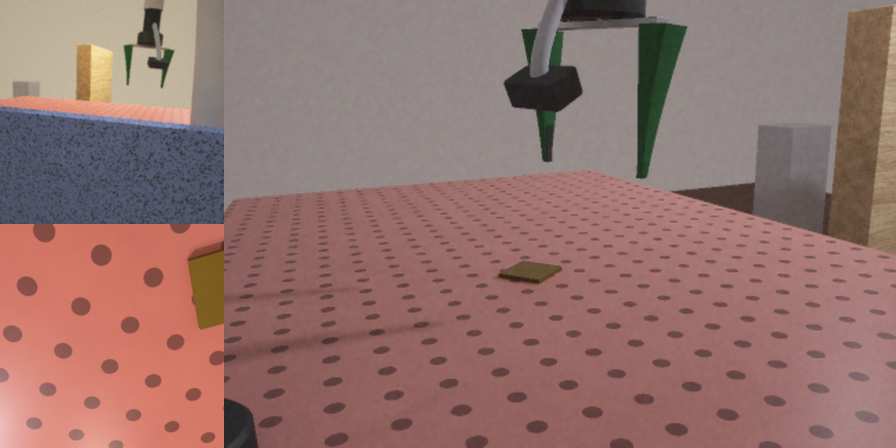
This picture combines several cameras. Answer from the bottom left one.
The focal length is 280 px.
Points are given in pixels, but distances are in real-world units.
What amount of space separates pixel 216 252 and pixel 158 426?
5.60 inches

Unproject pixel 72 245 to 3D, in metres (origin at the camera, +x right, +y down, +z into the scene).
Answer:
(-0.023, -0.054, 0.168)

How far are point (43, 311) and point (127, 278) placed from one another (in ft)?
0.191

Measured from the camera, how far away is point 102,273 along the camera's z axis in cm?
17.6

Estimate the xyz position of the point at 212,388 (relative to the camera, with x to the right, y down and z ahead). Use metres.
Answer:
(0.078, 0.041, 0.219)

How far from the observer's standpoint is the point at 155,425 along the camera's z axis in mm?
233

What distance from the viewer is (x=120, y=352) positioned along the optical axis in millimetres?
201

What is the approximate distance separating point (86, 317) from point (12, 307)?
47 millimetres

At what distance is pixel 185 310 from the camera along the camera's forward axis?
189mm

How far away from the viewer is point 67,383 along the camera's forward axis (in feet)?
0.692

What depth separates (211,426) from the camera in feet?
0.776

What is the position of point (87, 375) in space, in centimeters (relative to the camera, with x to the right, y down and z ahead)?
(-1.8, 2.9, 20.9)

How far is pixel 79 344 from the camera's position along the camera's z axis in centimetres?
19.7

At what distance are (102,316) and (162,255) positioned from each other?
0.054 m

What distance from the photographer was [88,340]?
7.71 inches

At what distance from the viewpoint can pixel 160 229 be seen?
0.166 meters
